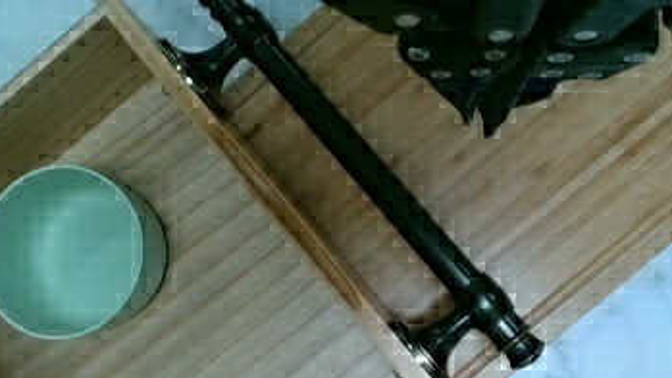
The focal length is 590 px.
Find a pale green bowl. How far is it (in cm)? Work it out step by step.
Location: (56, 251)
Endpoints: (41, 167), (97, 328)
Apparent size = √((97 − 41)² + (328 − 167)²) = 170 px
Actual size ≈ 11.9 cm
Depth = focal length × actual size / apparent size = 590 × 11.9 / 170 = 41.3 cm
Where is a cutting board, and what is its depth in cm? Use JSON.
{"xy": [599, 164], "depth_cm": 42.4}
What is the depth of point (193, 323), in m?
0.434
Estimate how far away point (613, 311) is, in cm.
42.7
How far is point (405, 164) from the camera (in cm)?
43.7
